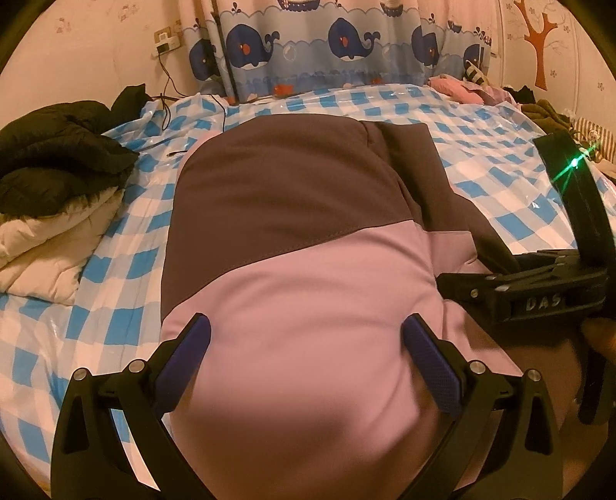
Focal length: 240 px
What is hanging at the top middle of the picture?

It is a curtain with a whale pattern.

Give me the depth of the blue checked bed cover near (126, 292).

0.263 m

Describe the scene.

A gripper is holding up a piece of dark brown and pink fabric above a bed with a blue and white checked cover. Dark and cream puffy items are piled on the left, and more clothes lie at the far right. A curtain with whales on it hangs in the background.

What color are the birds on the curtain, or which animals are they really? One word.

Whales

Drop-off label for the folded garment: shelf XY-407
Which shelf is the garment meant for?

Shelf XY-407

